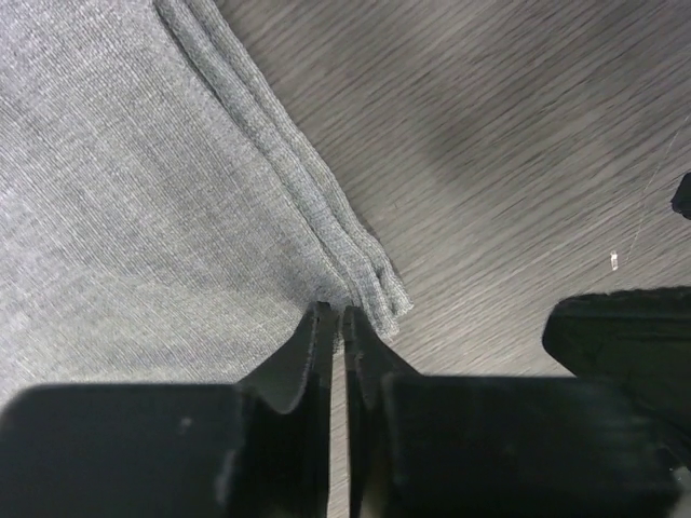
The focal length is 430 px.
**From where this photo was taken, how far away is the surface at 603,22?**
12.5 centimetres

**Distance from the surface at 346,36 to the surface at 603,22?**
7.7 centimetres

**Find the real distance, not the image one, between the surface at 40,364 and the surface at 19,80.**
9.8 centimetres

